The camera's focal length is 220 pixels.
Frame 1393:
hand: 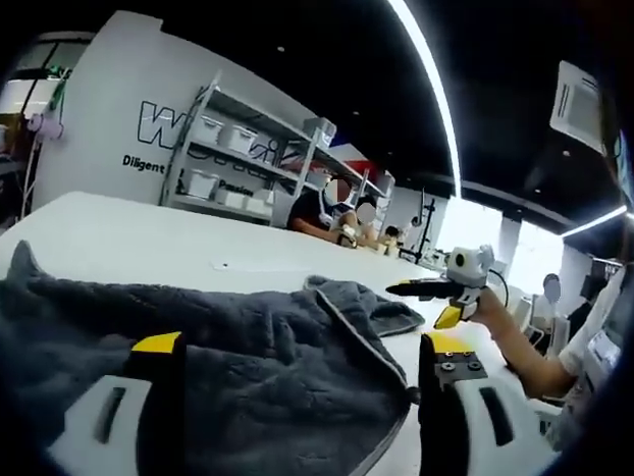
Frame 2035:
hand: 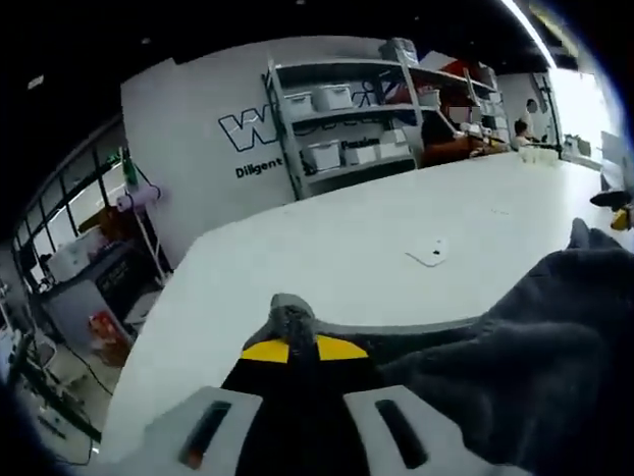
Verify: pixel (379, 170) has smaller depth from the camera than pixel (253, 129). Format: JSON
{"result": false}

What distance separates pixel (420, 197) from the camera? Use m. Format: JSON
{"result_m": 0.52}

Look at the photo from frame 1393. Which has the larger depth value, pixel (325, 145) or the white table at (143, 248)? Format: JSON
{"result": "pixel (325, 145)"}

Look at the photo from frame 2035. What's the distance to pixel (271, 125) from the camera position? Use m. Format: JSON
{"result_m": 2.16}

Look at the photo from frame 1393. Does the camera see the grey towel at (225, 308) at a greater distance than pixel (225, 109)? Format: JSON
{"result": false}

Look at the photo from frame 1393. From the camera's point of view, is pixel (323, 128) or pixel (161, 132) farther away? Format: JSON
{"result": "pixel (323, 128)"}

